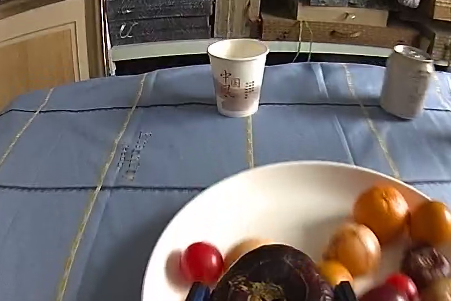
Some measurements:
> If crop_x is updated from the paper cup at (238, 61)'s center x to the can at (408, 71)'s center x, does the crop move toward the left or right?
Right.
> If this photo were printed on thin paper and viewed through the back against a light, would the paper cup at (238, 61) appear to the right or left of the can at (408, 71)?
Right.
